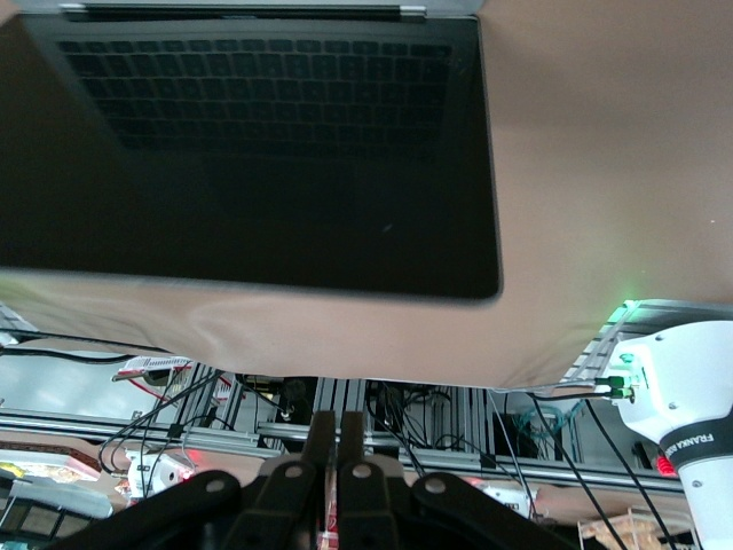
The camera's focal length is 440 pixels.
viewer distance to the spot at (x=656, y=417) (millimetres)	495
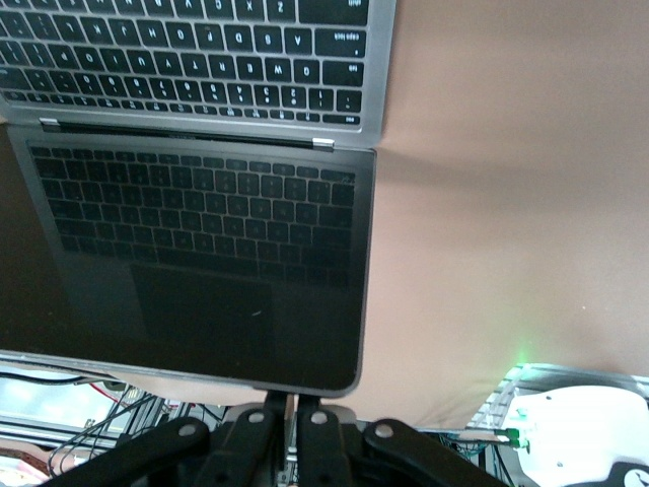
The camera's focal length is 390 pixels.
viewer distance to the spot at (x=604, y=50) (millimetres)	232
